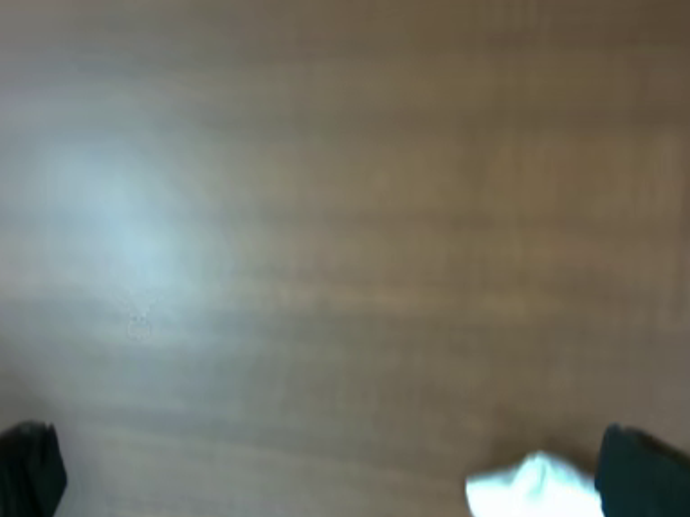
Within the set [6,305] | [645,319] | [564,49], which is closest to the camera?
[645,319]

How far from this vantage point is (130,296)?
14.49 inches

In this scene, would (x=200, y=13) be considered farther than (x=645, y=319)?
Yes

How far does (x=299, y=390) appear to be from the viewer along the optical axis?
0.335 m

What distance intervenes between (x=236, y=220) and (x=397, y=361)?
0.418 feet

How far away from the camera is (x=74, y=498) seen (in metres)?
0.363

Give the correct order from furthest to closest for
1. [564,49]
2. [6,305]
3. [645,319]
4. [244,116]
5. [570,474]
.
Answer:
[6,305]
[244,116]
[564,49]
[645,319]
[570,474]

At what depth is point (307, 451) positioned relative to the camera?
33.0cm

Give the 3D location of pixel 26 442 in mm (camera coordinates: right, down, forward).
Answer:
(-47, 27, 85)

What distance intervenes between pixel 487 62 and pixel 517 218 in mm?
91

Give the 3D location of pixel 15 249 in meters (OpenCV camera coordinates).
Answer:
(-0.227, -0.006, 0.394)

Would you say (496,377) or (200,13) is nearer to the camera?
(496,377)

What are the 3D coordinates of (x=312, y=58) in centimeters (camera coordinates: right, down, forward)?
(-2.0, -12.3, 35.5)

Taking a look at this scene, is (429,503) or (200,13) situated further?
(200,13)

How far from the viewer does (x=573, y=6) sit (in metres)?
0.320

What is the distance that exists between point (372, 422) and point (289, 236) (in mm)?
115

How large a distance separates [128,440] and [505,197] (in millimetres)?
266

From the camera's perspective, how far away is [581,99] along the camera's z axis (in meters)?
0.314

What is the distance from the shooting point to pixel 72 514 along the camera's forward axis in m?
0.362

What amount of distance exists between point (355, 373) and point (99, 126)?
0.238 m

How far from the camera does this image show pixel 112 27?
15.52 inches

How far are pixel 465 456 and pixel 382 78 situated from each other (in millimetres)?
216

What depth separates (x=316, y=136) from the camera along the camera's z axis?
1.144 ft
